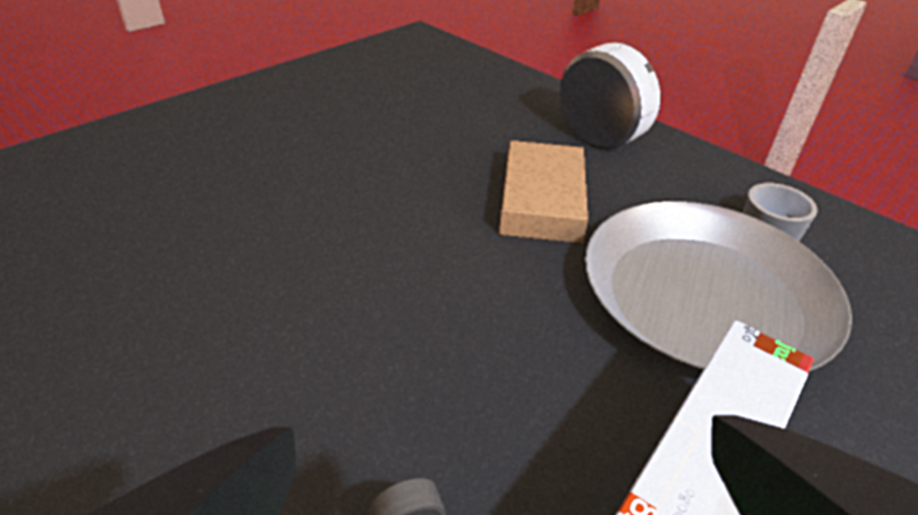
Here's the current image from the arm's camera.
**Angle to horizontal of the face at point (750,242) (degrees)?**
approx. 40°

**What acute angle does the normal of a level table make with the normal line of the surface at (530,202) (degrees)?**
approx. 0°

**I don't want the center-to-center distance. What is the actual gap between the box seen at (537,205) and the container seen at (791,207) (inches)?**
approx. 5 in

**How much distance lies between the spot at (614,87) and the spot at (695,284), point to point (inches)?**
approx. 7 in

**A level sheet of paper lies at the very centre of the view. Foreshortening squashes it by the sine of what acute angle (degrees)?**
approx. 41°

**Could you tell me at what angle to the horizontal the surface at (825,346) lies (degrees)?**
approx. 45°

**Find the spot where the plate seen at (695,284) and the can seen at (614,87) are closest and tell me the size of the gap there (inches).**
approx. 3 in

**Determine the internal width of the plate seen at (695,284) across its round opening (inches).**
approx. 6 in

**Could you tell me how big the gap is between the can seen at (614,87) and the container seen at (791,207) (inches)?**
approx. 4 in

